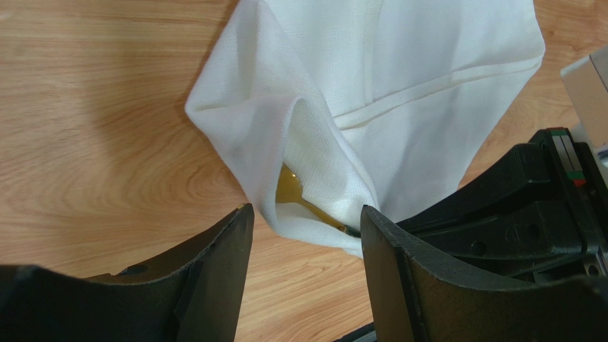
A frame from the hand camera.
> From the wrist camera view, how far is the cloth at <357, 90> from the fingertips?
Something like 9.4 cm.
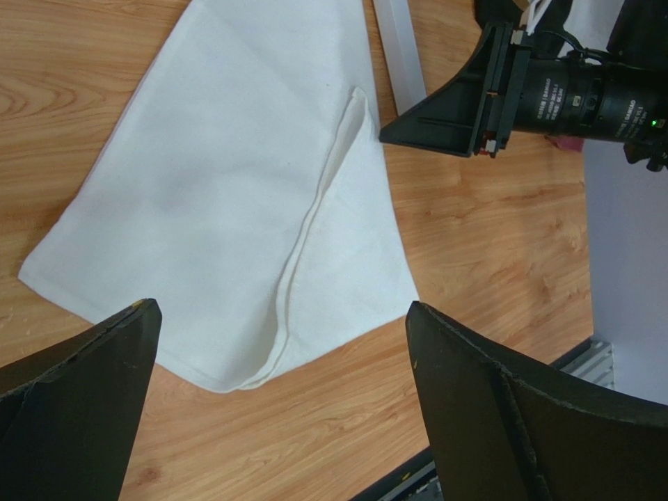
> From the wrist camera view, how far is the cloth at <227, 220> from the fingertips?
Something like 21.7 cm.
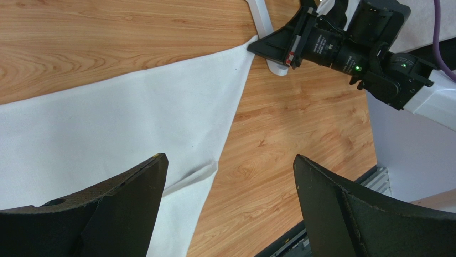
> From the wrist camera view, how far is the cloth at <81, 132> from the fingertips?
Something like 23.4 cm.
